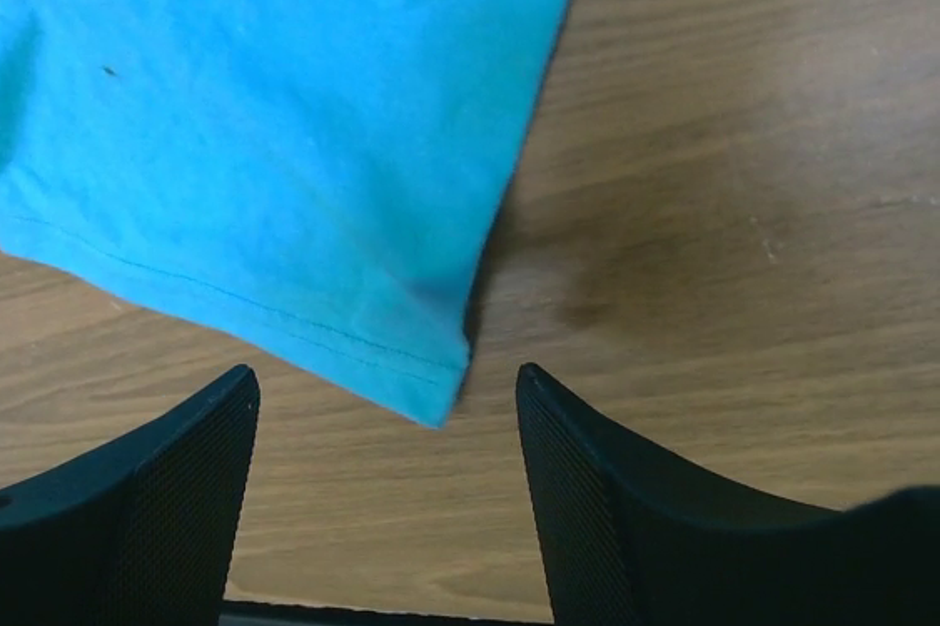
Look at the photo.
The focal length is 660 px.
**Question:** The turquoise cloth at [241, 107], left or right of the fingertips, and how much, in centimetres? Digits only. Count right as positive.
**Answer:** -3.7

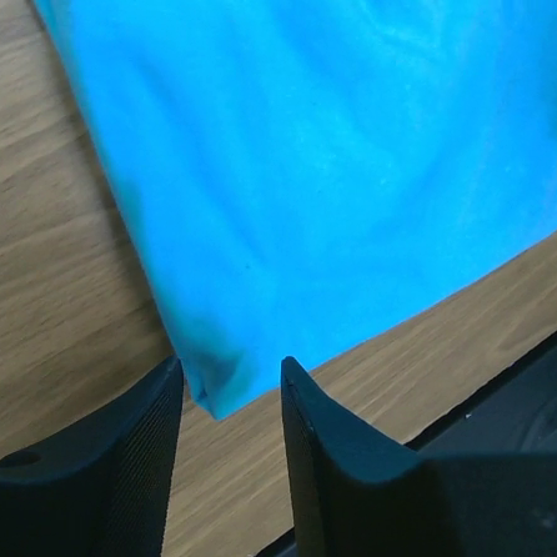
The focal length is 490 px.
**Question:** The turquoise cloth at [322, 165], left or right of the fingertips, and how much, in centimetres? Digits only. Count right as positive.
**Answer:** 3.1

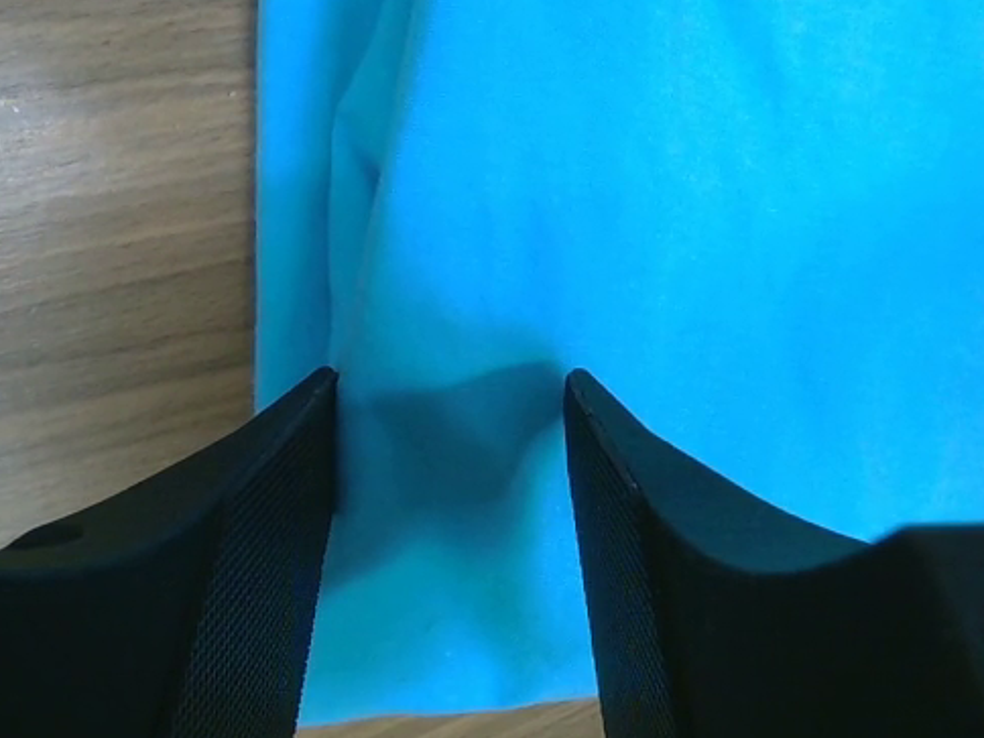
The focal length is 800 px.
**Question:** The cloth at [678, 94], left or right of the fingertips, and how much, in centimetres? Digits only. Use signs: + is right.
**Answer:** 4.5

